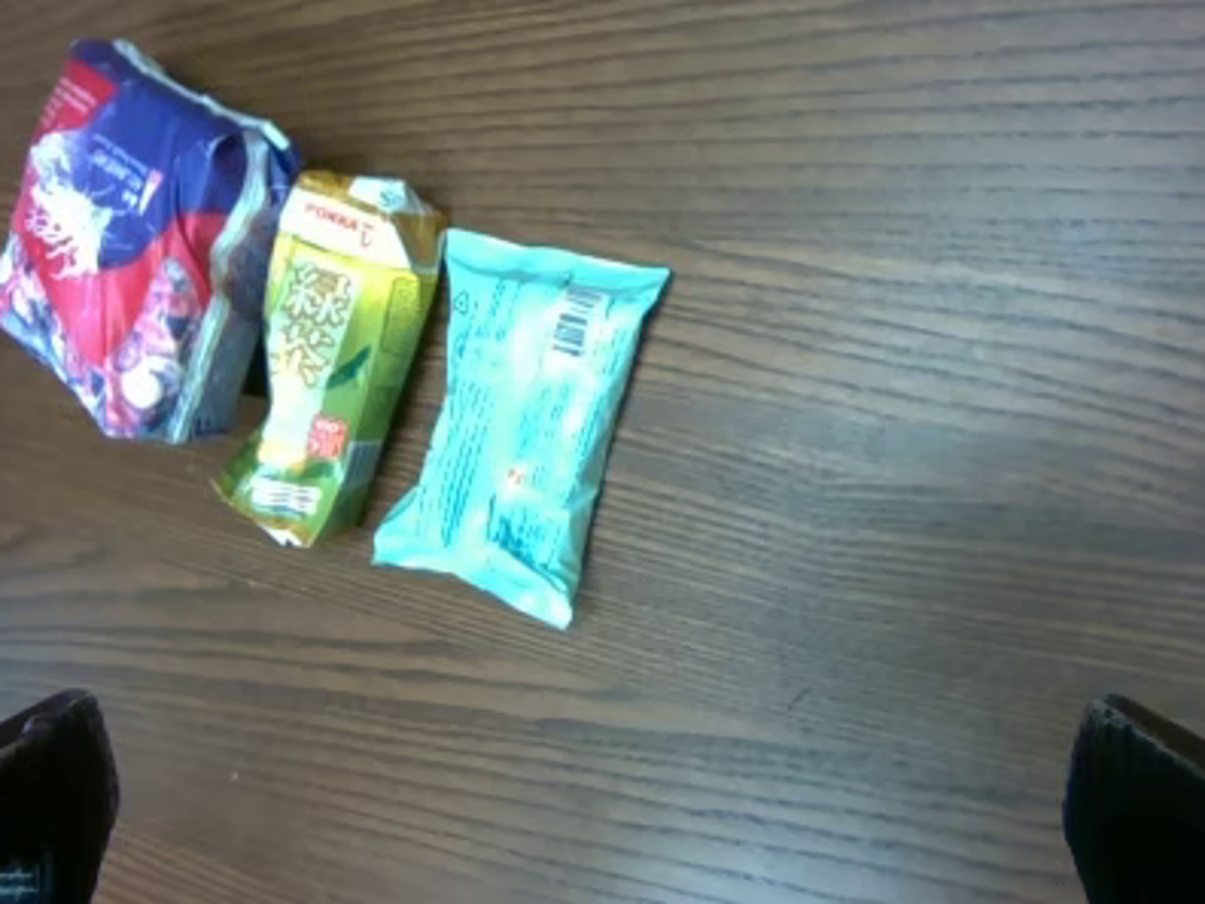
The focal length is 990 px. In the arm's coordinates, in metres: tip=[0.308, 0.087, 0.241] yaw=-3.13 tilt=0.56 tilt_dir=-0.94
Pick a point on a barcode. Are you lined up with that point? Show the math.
Barcode: at (582, 299)
Where the gripper would land: (847, 505)
Gap right in the picture ~ -0.090 m
Gap up in the picture ~ 0.070 m
Picture right, in the arm's axes = (cos(yaw), sin(yaw)) = (cos(-3.13), sin(-3.13)) = (-1.000, -0.012)
Picture up, in the arm's axes = (-sin(yaw), cos(yaw)) = (0.012, -1.000)
Move = gap right * picture right + gap up * picture up = -0.090 * (-1.000, -0.012) + 0.070 * (0.012, -1.000) = (0.091, -0.069) m
Goal = tip + move = (0.308, 0.087) + (0.091, -0.069) = (0.399, 0.018) m
Length of the move = sqrt(0.091**2 + (-0.069)**2) = 0.114 m
Lined up (within 0.02 m)? 0.114 >= 0.02, so no
